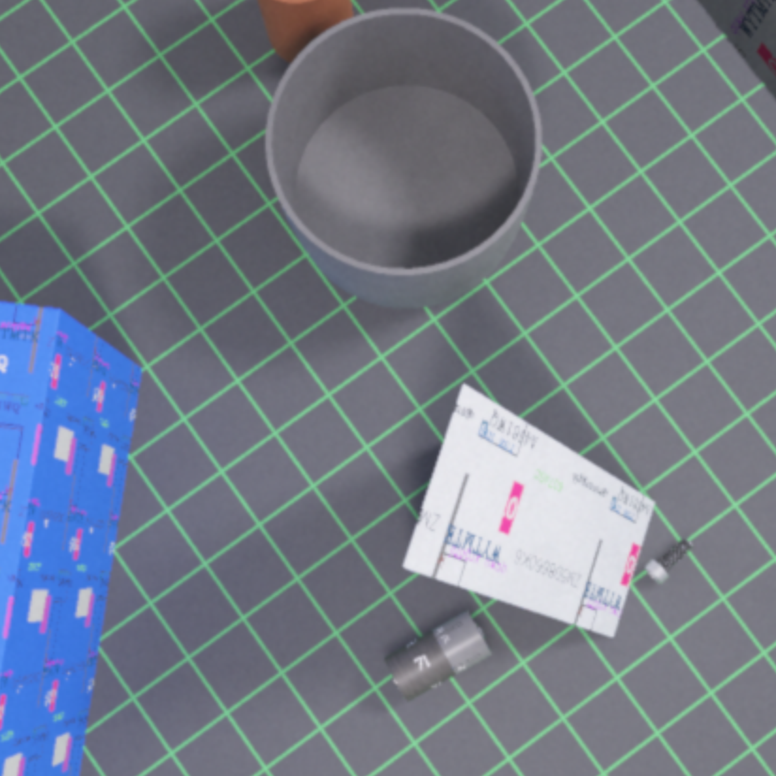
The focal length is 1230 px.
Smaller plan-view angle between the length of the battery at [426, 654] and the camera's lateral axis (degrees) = 29°
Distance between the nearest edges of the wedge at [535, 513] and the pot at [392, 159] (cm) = 7cm
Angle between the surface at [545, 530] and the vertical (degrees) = 32°
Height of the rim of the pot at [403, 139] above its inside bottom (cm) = 8cm
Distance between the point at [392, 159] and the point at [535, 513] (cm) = 23cm
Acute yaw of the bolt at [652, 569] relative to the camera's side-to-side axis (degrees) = 42°
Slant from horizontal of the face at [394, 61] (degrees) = 87°
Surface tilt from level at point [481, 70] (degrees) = 89°
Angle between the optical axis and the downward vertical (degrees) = 9°
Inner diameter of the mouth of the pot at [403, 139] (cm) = 13cm
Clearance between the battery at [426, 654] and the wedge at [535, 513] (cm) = 1cm
